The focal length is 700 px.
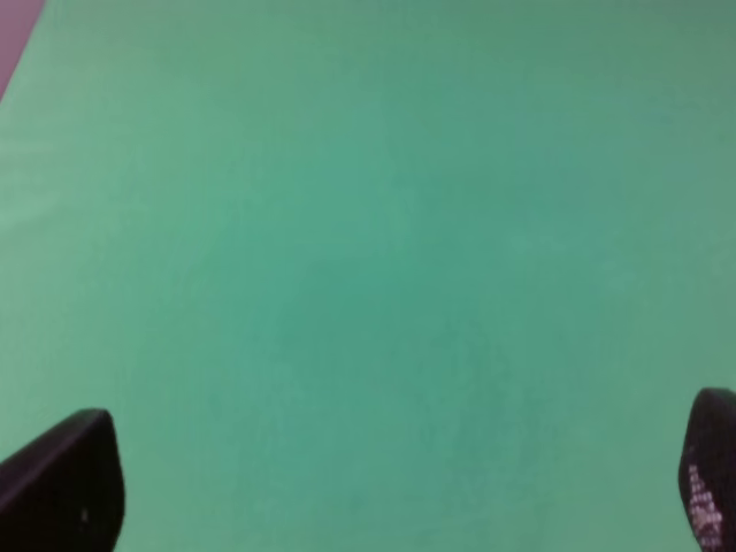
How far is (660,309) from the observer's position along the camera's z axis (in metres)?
0.393

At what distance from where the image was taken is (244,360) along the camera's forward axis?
0.365 m

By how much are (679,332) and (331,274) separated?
0.634 ft

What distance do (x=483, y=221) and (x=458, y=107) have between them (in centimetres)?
9.4

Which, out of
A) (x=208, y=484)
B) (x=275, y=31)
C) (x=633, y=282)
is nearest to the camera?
(x=208, y=484)

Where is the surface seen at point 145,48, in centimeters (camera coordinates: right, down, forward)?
(-15.2, -15.4, 48.6)

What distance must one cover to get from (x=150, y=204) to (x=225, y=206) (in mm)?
44

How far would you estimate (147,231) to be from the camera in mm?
406

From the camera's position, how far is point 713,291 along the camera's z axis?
401mm

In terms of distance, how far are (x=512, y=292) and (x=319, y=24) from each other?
9.83 inches

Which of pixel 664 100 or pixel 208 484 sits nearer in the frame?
pixel 208 484

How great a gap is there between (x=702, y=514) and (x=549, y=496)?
0.241 meters

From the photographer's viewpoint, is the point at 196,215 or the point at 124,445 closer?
the point at 124,445

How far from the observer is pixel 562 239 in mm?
415

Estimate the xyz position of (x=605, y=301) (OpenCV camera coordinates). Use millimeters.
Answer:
(134, 17, 394)

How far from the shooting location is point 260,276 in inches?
15.46

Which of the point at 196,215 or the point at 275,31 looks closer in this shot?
the point at 196,215

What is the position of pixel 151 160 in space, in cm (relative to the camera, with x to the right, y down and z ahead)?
(-13.3, -6.9, 43.4)

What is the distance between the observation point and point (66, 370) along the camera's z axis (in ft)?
1.174

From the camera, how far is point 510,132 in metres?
0.459

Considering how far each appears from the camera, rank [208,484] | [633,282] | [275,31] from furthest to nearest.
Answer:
[275,31] → [633,282] → [208,484]

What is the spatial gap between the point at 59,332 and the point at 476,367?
0.219 meters

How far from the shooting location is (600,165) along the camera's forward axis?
44.7 cm
